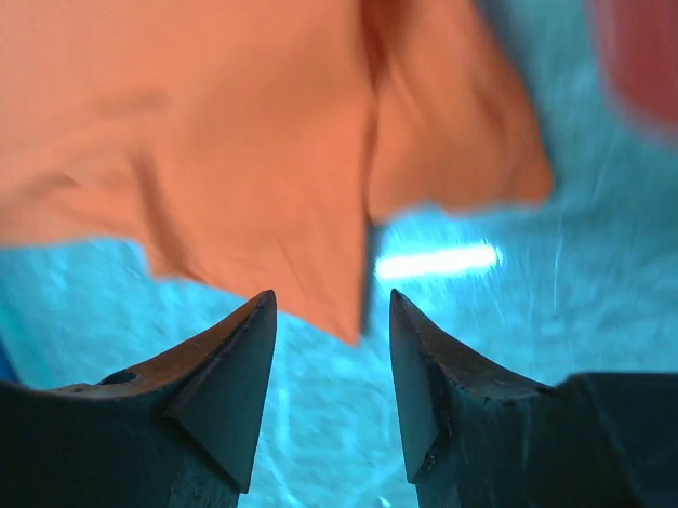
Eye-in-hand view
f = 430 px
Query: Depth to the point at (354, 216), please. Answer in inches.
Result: 8 inches
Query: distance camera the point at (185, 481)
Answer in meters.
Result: 0.07 meters
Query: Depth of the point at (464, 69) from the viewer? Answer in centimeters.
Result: 16 centimeters
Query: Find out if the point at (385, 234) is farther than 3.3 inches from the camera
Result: Yes
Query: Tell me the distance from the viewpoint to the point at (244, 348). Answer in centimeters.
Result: 10 centimeters
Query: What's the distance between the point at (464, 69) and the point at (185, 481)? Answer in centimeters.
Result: 16 centimeters
